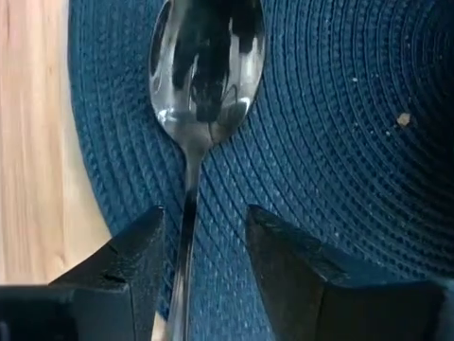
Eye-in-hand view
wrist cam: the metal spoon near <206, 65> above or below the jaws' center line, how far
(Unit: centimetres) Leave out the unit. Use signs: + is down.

-5.1

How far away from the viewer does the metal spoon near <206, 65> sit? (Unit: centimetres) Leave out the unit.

11.4

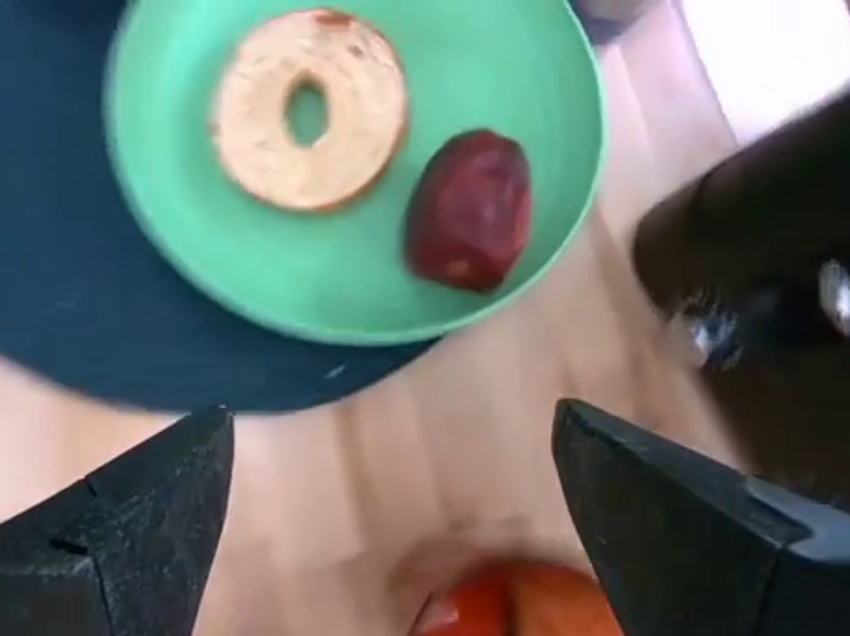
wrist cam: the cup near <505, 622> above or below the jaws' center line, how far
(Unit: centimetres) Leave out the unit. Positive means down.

+18.3

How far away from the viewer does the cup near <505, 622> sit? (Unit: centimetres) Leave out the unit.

29.6

